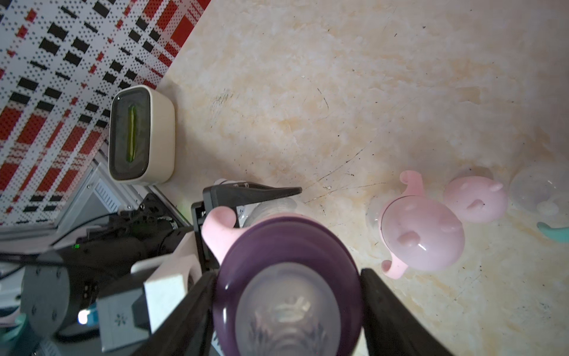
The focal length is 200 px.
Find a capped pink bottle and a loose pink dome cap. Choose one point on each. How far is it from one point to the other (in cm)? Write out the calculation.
Capped pink bottle: at (421, 234), depth ≈ 17.5 cm
Loose pink dome cap: at (475, 199), depth ≈ 28.1 cm
Offset across the image ≈ 14.9 cm
Depth offset = 28.1 − 17.5 = 10.6 cm
Total distance = √(offset across the image² + depth offset²) = √(14.9² + 10.6²) = 18.3 cm
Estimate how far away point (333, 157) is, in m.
0.384
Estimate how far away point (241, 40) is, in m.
0.468
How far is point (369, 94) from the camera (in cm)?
38.1
